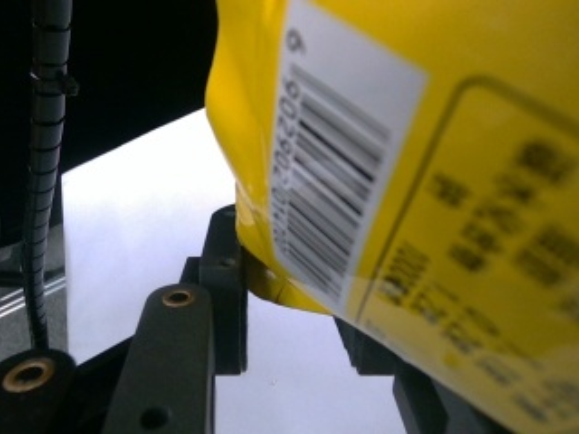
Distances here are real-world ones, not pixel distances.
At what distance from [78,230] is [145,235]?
6.8 centimetres

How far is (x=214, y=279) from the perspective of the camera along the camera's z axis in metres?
0.08

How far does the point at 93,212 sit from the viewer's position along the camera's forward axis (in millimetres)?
322

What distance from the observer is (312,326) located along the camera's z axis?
21.7cm

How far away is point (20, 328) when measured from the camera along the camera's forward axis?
1.04m

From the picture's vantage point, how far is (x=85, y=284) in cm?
27.2

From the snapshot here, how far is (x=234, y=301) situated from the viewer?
79 millimetres

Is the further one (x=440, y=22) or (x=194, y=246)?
(x=194, y=246)

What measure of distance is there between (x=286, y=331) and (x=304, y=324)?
0.01 m

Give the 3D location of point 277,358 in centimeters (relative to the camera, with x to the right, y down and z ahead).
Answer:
(-0.7, 7.5, 20.9)

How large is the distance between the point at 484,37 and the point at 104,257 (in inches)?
11.65

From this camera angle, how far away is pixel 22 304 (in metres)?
1.10

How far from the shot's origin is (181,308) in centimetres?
6.8

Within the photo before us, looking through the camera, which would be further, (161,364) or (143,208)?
(143,208)

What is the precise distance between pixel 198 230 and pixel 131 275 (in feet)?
0.18

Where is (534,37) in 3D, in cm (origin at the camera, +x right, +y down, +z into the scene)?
(2.2, -1.7, 3.8)
